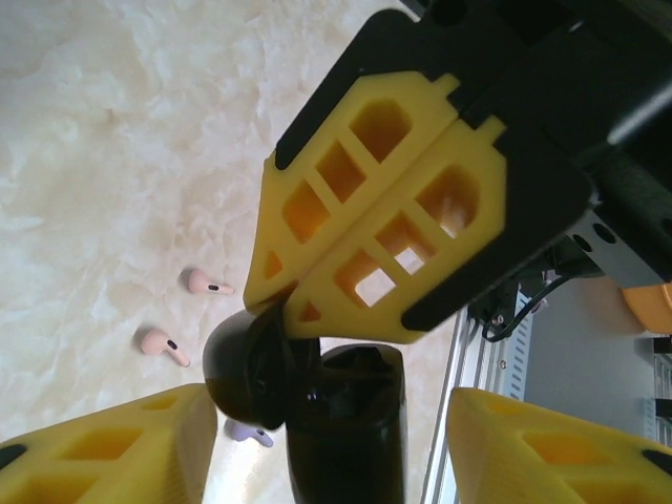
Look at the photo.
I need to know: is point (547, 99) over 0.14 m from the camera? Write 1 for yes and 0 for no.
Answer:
0
